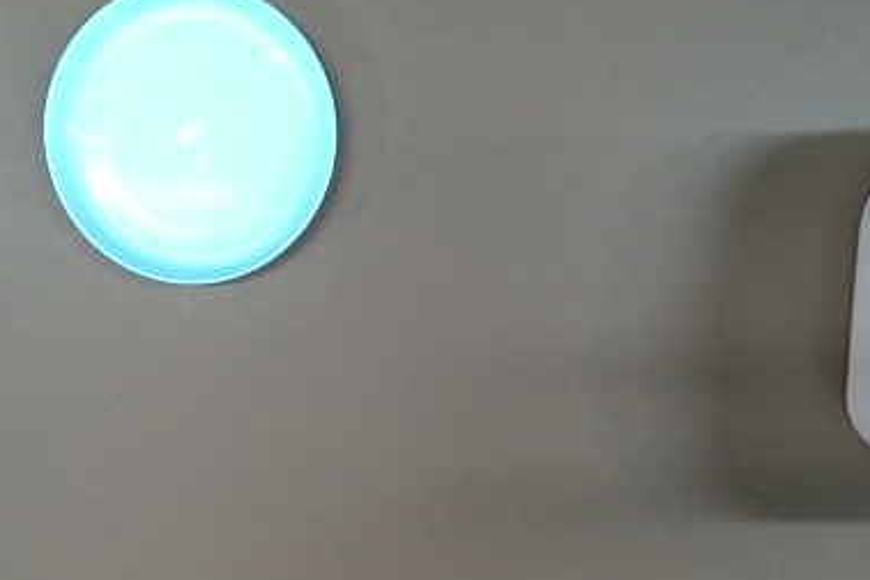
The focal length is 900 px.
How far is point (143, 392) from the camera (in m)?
0.61
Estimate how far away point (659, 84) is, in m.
0.56
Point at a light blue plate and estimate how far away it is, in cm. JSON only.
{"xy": [189, 113], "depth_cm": 56.8}
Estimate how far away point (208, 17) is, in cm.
55.5
